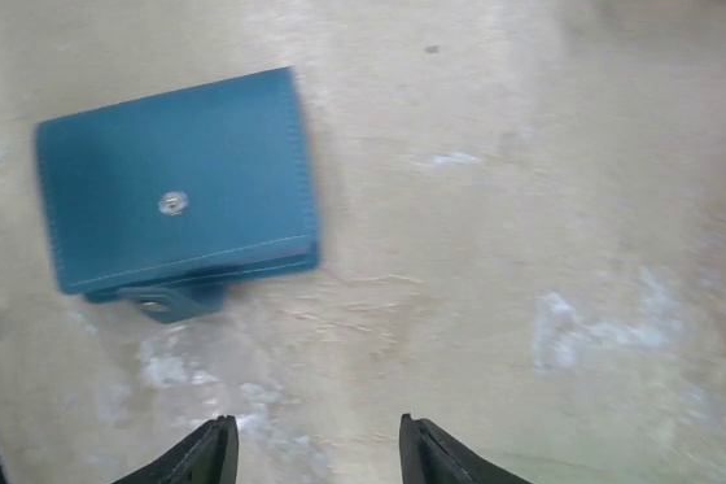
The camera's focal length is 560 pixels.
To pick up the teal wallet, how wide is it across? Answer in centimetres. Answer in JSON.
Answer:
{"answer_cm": 10.3}
